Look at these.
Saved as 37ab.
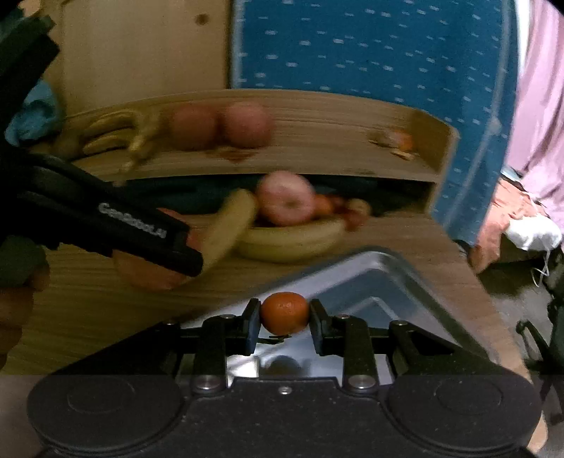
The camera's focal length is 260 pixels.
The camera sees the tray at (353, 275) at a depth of 26.1 cm.
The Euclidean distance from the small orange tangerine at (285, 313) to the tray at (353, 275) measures 15.2 cm.
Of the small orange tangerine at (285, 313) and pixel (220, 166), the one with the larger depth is pixel (220, 166).
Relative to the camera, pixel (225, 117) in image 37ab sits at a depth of 29.9 cm.
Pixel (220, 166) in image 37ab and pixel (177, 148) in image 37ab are 8.2 cm apart.
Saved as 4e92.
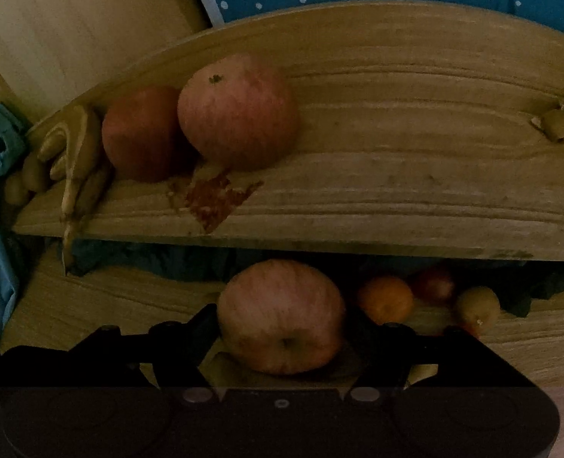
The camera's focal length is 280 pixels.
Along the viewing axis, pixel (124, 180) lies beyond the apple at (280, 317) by 9.6 cm.
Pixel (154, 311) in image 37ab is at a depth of 21.5 cm.
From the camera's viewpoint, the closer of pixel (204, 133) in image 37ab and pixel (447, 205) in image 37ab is pixel (204, 133) in image 37ab.
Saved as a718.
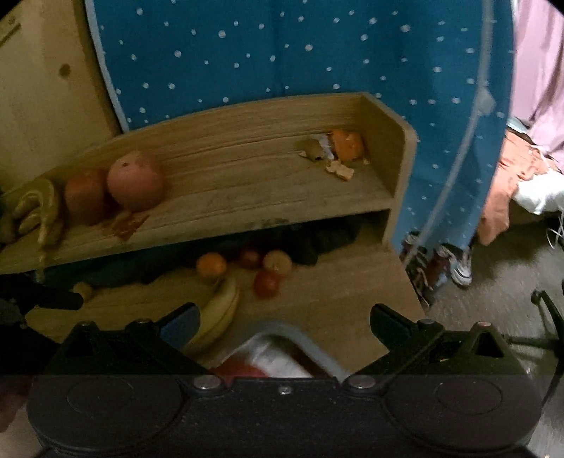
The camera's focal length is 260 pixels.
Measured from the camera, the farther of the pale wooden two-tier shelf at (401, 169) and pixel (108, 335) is the pale wooden two-tier shelf at (401, 169).
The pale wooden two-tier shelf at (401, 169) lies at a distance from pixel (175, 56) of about 25.3 cm.
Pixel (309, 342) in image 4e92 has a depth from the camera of 11.1 cm.
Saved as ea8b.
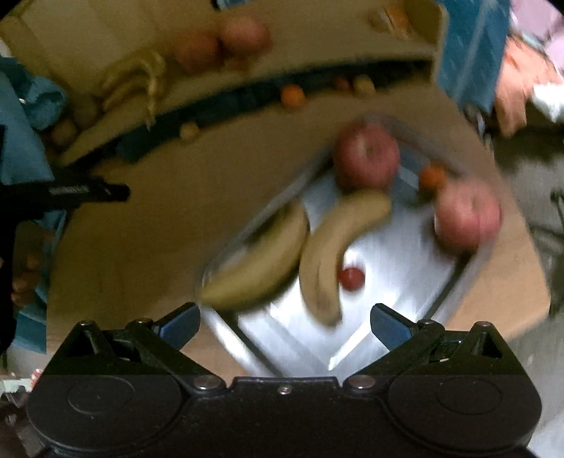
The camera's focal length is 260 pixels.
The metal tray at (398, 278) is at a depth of 23.2 cm.
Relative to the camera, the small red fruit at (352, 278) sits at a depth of 22.3 cm.
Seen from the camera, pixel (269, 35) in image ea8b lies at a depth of 27.8 cm.
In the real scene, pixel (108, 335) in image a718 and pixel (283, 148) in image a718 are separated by 27.5 cm, point to point.
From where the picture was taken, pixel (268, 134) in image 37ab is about 31.4 cm away.
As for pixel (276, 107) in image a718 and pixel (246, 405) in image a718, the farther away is pixel (276, 107) in image a718.
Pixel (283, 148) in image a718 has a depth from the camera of 29.8 cm.
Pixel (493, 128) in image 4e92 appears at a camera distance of 13.0 cm.
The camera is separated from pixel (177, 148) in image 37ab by 31.4 cm.
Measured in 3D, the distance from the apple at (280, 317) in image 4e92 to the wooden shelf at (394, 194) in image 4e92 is 7.8 cm.
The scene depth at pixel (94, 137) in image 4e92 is 17.6 cm.
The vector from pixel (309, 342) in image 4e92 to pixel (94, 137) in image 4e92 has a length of 20.5 cm.
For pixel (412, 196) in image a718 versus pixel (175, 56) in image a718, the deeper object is pixel (412, 196) in image a718.
